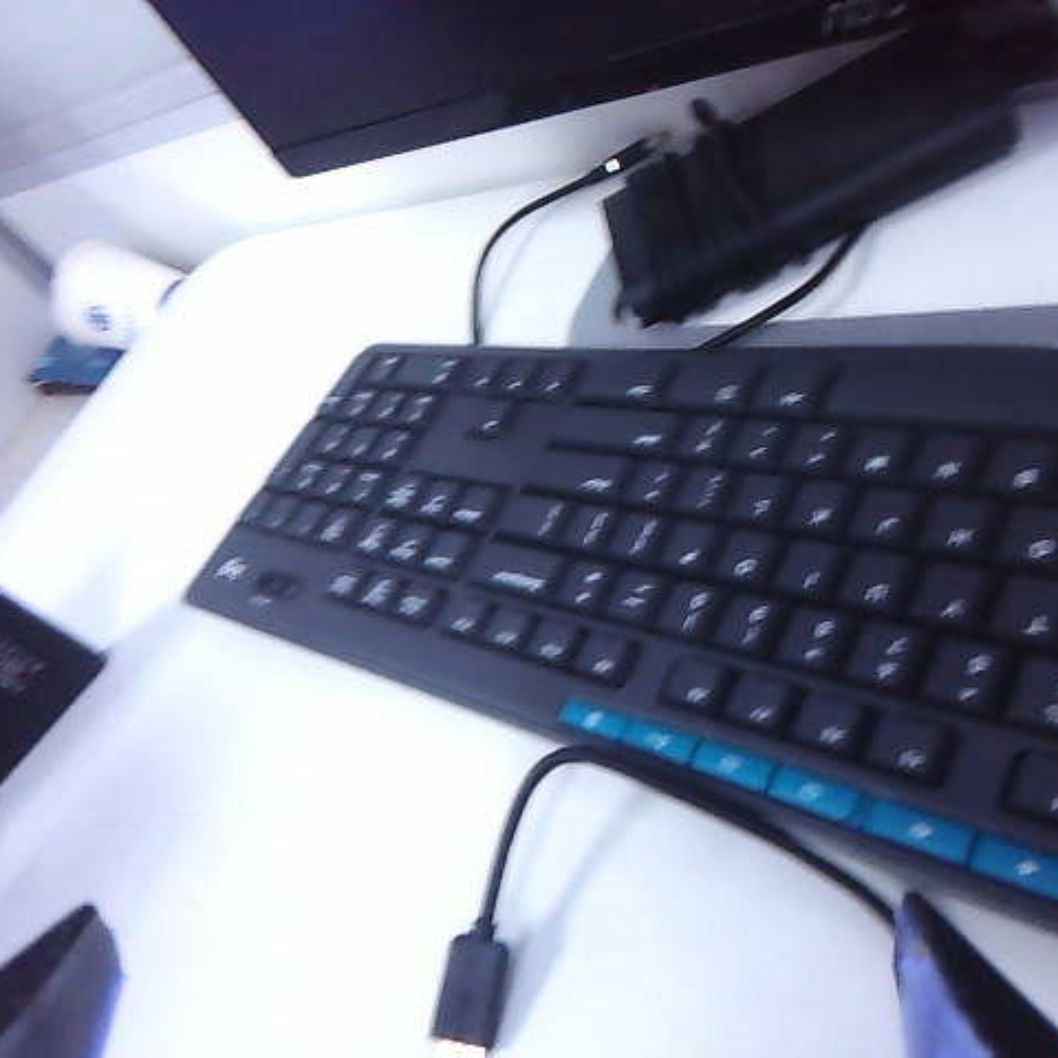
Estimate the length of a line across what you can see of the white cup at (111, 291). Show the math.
True size ≈ 7.0 cm
Endpoints: (89, 344), (128, 251)
Apparent size = sqrt((128 - 89)^2 + (344 - 251)^2) = 101 px
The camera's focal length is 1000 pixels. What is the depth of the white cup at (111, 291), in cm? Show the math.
Distance = focal length * true size / apparent size = 1000 * 7.0 / 101 = 69.3 cm
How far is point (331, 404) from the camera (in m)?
0.435
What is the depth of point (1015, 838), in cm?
20.3
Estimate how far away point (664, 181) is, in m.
0.391
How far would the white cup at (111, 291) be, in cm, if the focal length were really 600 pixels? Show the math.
Distance = focal length * true size / apparent size = 600 * 7.0 / 101 = 41.6 cm
